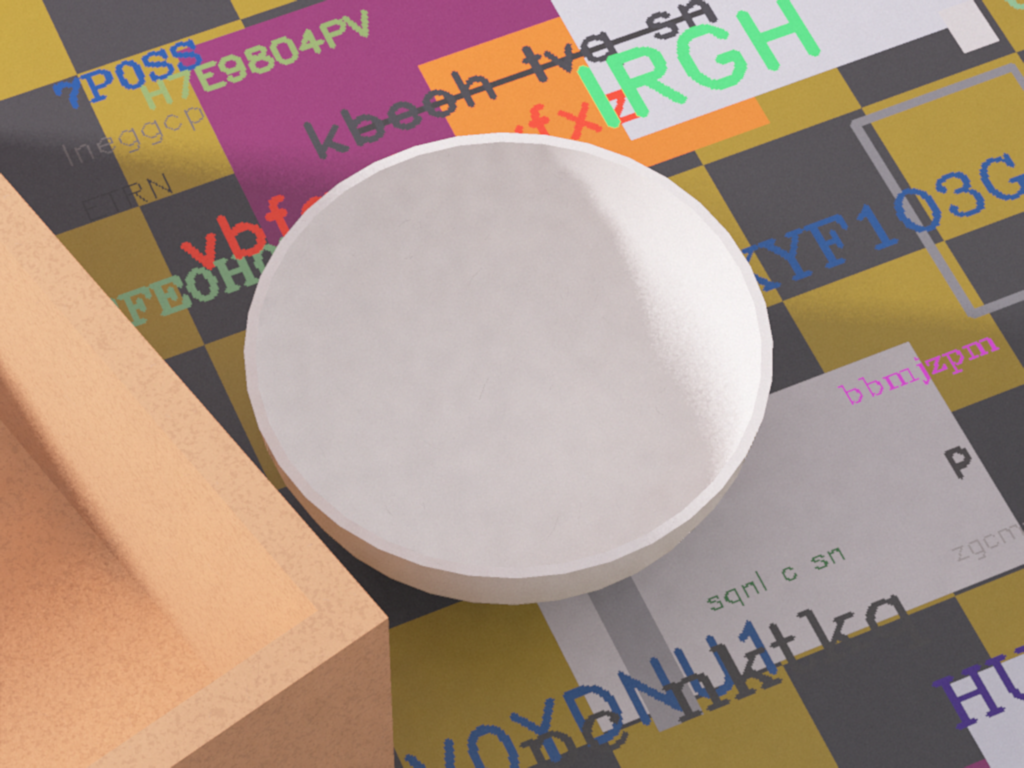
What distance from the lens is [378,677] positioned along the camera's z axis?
798 mm

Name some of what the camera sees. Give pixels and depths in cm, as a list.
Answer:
- bowl (508, 366): 95.1 cm

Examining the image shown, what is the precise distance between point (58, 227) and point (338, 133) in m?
0.09

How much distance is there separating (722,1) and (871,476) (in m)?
0.17

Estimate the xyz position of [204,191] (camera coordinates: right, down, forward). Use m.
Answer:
(-0.091, -0.057, 0.988)

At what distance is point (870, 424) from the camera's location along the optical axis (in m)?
0.95

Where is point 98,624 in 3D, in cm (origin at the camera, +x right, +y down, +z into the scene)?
(-11.3, 6.5, 90.7)

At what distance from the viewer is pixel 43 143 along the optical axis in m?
1.00

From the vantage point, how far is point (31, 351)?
868 mm

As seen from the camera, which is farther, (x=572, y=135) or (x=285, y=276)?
(x=572, y=135)

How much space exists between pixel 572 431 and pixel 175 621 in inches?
4.95

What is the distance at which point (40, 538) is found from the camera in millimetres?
921

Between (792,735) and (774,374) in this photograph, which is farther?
(774,374)

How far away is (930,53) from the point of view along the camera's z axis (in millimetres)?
1018

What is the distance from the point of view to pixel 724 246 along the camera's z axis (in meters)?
0.91

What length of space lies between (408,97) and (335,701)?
0.27 m

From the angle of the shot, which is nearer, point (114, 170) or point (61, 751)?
point (61, 751)

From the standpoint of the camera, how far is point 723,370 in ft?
3.01
